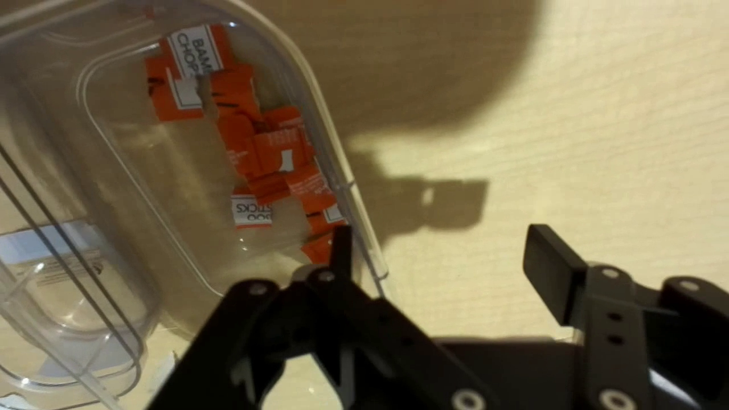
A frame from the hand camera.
Operator: how far away is the surface at (166, 359) from the camera in this shot
Answer in inches. Just the number.
Robot: 11.0
Operator: Range to the surface at (711, 69)? Answer in inches. Just the number.
Robot: 8.4
Operator: Kindly provide the distance between the surface at (144, 357) and the surface at (153, 17). Answer in inches. Just the number.
Robot: 8.3
Operator: The surface at (153, 17): how much farther than the surface at (217, 388)? Answer in inches. Just the number.
Robot: 4.0
Operator: How far into the scene is the surface at (144, 357), counting from the camera? Answer in inches. Just the number.
Robot: 10.9
